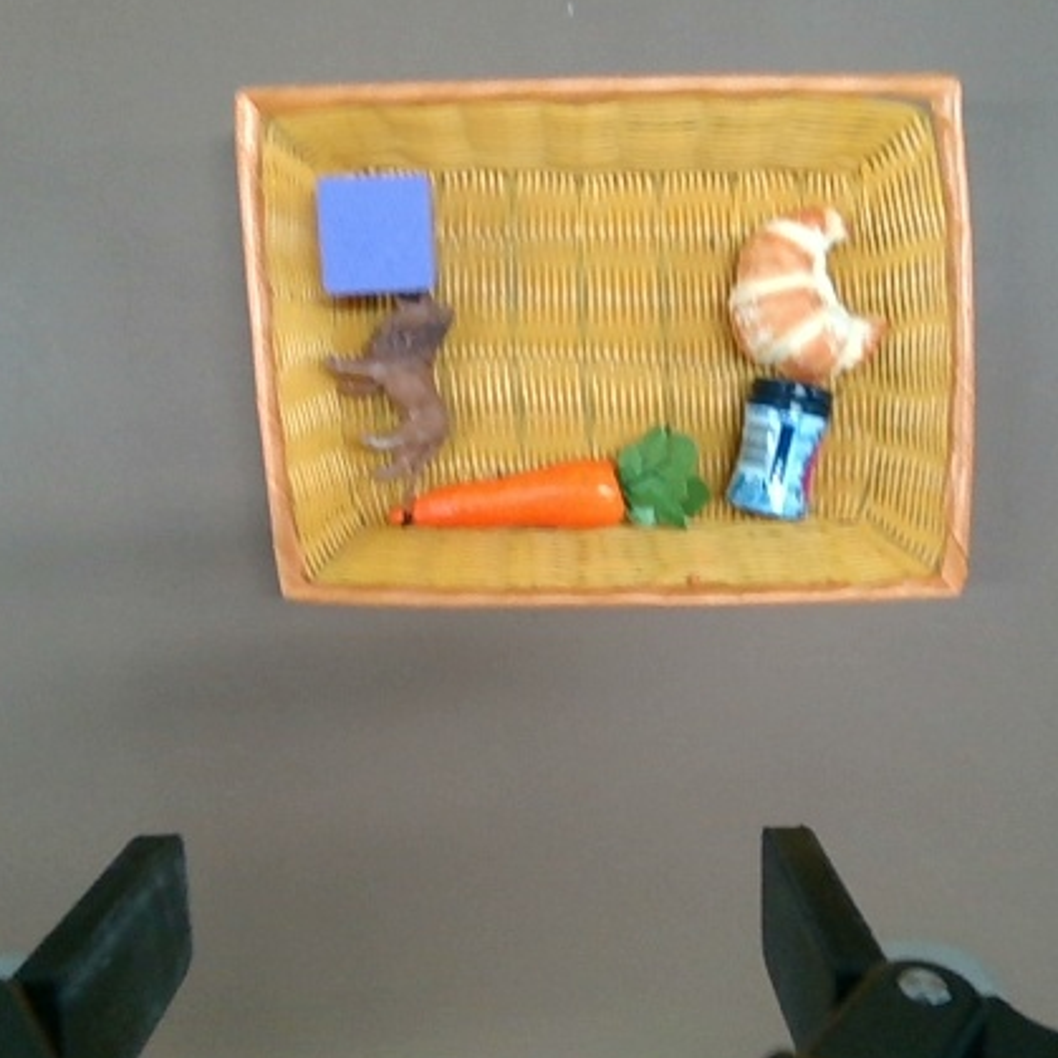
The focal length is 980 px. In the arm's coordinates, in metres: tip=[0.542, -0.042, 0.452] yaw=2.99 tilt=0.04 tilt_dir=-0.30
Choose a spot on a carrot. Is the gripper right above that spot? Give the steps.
Carrot: pixel (564, 496)
Spot straight below the gripper: (545, 511)
Error right in the image ~ 0.012 m
Error up in the image ~ 0.009 m
Image right, in the arm's axes = (cos(yaw), sin(yaw)) = (cos(2.99), sin(2.99)) = (-0.989, 0.151)
Image up, in the arm's axes = (-sin(yaw), cos(yaw)) = (-0.151, -0.989)
Move = error right * image right + error up * image up = 0.012 * (-0.989, 0.151) + 0.009 * (-0.151, -0.989) = (-0.013, -0.007) m
Goal = tip + move = (0.542, -0.042) + (-0.013, -0.007) = (0.529, -0.049) m
Distance to move = sqrt((-0.013)**2 + (-0.007)**2) = 0.015 m
Lined up (within 0.02 m)? 0.015 < 0.02, so yes
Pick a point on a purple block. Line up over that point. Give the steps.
Purple block: pixel (377, 251)
Spot straight below the gripper: (545, 511)
Error right in the image ~ -0.087 m
Error up in the image ~ 0.148 m
Image right, in the arm's axes = (cos(yaw), sin(yaw)) = (cos(2.99), sin(2.99)) = (-0.989, 0.151)
Image up, in the arm's axes = (-sin(yaw), cos(yaw)) = (-0.151, -0.989)
Move = error right * image right + error up * image up = -0.087 * (-0.989, 0.151) + 0.148 * (-0.151, -0.989) = (0.064, -0.160) m
Goal = tip + move = (0.542, -0.042) + (0.064, -0.160) = (0.606, -0.202) m
Distance to move = sqrt(0.064**2 + (-0.160)**2) = 0.172 m
Lined up to begin with (within 0.02 m)? 0.172 >= 0.02, so no
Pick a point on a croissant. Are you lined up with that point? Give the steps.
Croissant: pixel (794, 326)
Spot straight below the gripper: (545, 511)
Error right in the image ~ 0.142 m
Error up in the image ~ 0.105 m
Image right, in the arm's axes = (cos(yaw), sin(yaw)) = (cos(2.99), sin(2.99)) = (-0.989, 0.151)
Image up, in the arm's axes = (-sin(yaw), cos(yaw)) = (-0.151, -0.989)
Move = error right * image right + error up * image up = 0.142 * (-0.989, 0.151) + 0.105 * (-0.151, -0.989) = (-0.156, -0.082) m
Goal = tip + move = (0.542, -0.042) + (-0.156, -0.082) = (0.386, -0.124) m
Distance to move = sqrt((-0.156)**2 + (-0.082)**2) = 0.176 m
Lined up (within 0.02 m)? 0.176 >= 0.02, so no
